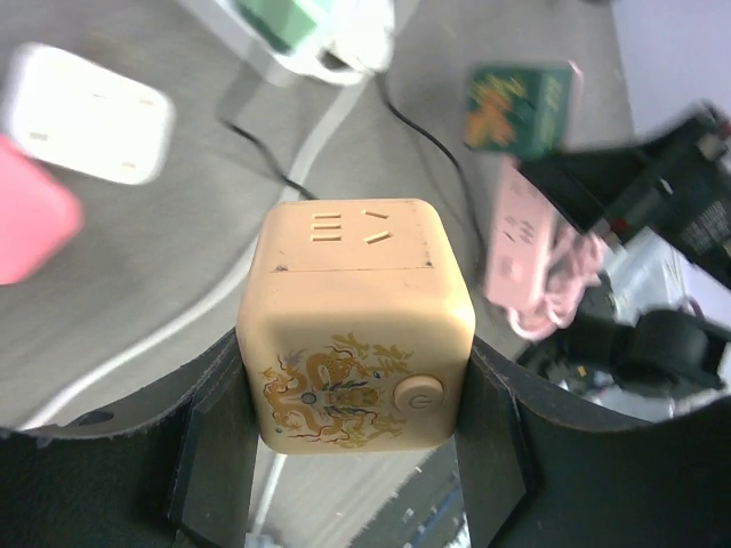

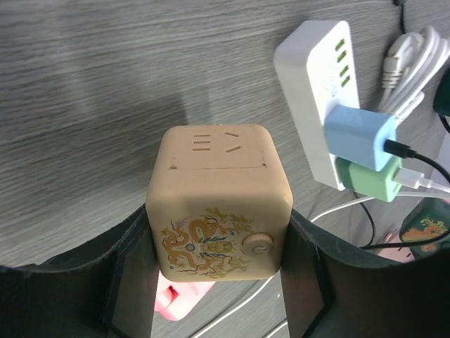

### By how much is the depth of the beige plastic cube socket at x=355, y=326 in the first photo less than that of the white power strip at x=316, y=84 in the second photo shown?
3.6 in

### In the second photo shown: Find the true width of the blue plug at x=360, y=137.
1.7 in

